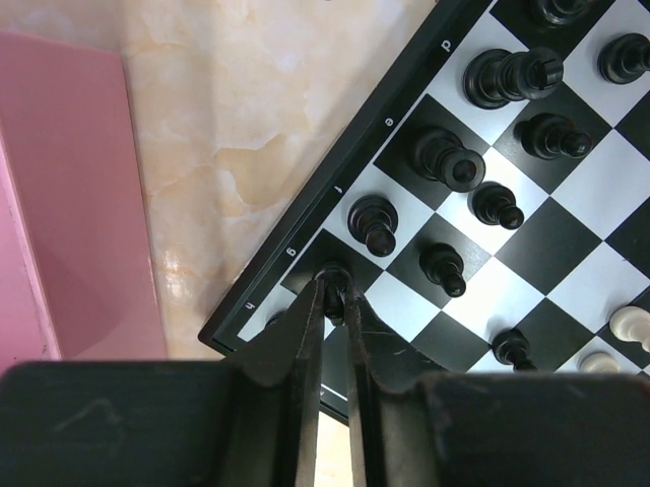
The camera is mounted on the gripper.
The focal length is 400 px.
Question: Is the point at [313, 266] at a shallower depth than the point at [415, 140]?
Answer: nope

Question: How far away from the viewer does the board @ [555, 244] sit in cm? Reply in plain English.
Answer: 16.0 cm.

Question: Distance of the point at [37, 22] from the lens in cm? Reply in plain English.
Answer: About 14.9 cm from the camera.

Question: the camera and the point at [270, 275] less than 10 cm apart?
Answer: nope

